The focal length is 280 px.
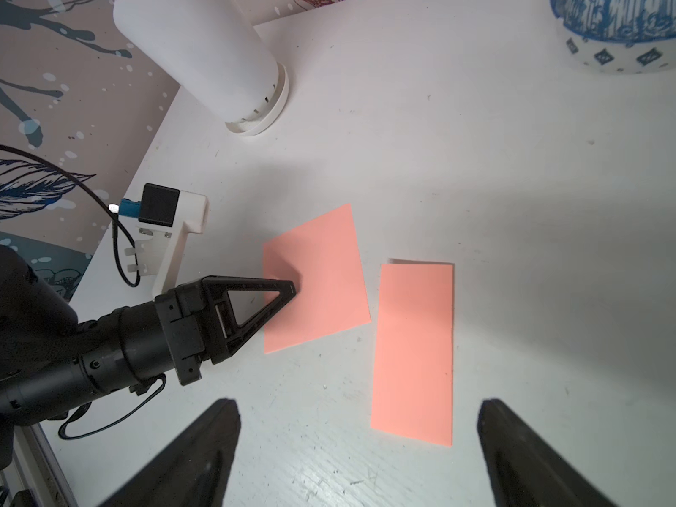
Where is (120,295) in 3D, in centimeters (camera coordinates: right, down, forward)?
(-33.7, 6.1, 46.7)

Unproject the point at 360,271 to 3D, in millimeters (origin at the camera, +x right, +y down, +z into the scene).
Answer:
(22, 15, 265)

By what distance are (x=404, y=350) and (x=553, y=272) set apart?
0.12 metres

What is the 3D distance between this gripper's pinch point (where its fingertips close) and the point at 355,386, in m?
0.15

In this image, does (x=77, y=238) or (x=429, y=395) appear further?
(x=77, y=238)

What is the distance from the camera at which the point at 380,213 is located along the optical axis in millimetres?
273

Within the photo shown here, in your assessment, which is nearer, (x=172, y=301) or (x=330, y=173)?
(x=172, y=301)

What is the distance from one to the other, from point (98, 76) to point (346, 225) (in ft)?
2.02

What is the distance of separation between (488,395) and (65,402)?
29.7 cm

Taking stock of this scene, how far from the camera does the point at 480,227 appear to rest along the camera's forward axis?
22.2 centimetres

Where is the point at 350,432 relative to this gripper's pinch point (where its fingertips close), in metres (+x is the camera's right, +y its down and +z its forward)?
(0.004, 0.081, 0.130)

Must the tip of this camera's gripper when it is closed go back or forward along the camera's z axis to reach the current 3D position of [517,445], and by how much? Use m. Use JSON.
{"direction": "back", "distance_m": 0.024}

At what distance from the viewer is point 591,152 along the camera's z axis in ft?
0.65

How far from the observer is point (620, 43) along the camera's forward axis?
16.0cm

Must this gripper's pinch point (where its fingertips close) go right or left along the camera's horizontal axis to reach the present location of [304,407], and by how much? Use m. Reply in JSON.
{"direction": "left", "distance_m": 0.035}

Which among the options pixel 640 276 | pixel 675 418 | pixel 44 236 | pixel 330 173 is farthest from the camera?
pixel 44 236

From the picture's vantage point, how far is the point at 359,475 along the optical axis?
213mm

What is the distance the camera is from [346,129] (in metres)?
0.33

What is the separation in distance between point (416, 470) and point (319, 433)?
82 mm

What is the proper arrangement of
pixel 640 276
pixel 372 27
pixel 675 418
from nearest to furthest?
pixel 675 418, pixel 640 276, pixel 372 27

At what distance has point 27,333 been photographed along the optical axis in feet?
0.61

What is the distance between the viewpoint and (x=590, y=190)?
0.629 ft

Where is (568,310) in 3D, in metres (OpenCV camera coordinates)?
(0.153, 0.035, 0.178)

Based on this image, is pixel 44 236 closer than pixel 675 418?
No

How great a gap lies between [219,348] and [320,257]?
117 mm

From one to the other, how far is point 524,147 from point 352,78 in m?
0.22

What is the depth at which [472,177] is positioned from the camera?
9.38 inches
